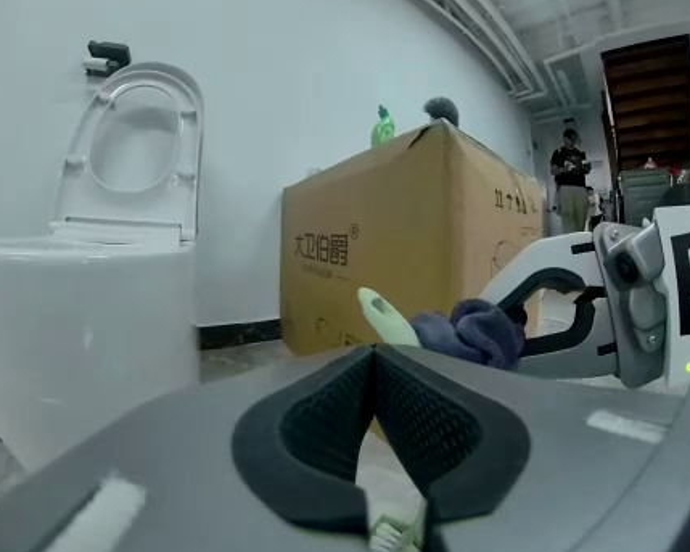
Which is nearest the camera out of point [394, 5] and point [213, 296]? Answer: Point [213, 296].
What's the depth to point [182, 276]? I need it in cm. Answer: ~31.0cm.
Need to know the nearer one: point [407, 171] or point [169, 230]. Answer: Point [407, 171].
